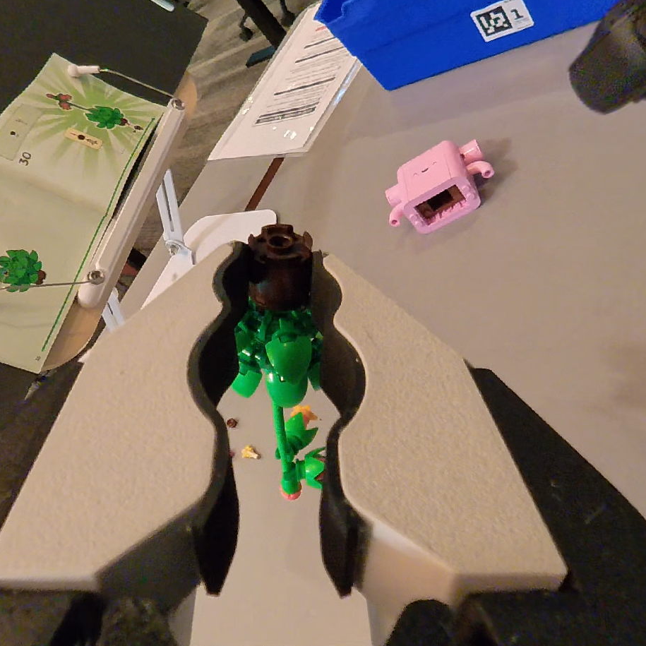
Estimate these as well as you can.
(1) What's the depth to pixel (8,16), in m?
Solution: Roughly 0.446 metres
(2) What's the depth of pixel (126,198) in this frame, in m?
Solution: Roughly 0.435 metres
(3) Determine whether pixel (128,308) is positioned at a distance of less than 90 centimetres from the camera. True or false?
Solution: True
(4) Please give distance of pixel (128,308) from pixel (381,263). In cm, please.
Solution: Roughly 36.3 centimetres
